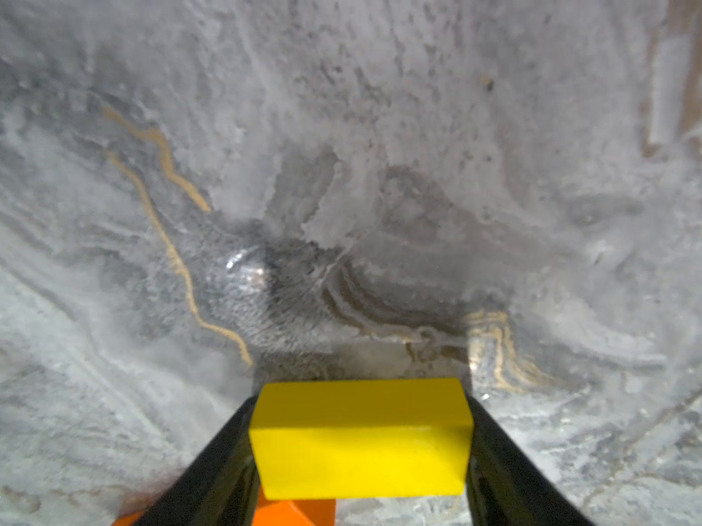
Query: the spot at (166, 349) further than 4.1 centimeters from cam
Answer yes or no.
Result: yes
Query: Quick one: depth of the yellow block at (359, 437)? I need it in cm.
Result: approx. 8.1 centimeters
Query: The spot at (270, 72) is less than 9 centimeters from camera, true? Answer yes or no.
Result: yes
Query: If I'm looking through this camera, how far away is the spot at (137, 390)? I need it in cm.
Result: approx. 9.8 centimeters
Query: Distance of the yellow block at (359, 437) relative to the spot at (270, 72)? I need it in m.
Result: approx. 0.085 meters
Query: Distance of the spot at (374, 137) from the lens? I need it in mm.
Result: approx. 64 millimeters
